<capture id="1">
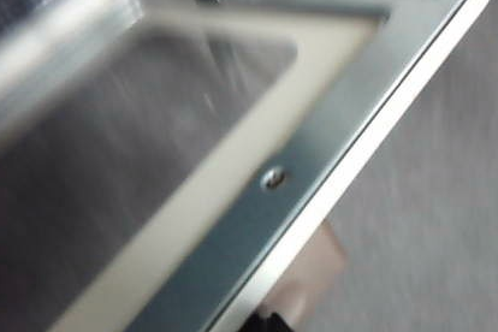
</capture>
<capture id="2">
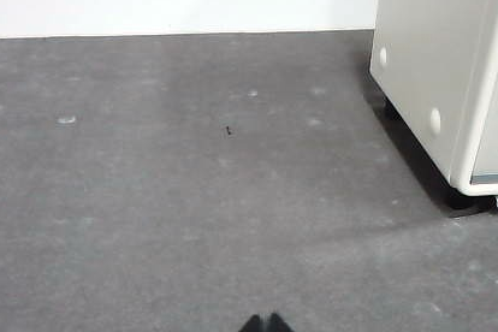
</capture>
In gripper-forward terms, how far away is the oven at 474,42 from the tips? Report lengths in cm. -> 21.0 cm.
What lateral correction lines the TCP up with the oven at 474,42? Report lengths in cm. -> 11.4 cm right.
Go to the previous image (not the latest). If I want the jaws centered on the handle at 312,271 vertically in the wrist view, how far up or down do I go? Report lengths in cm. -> 1.1 cm up.
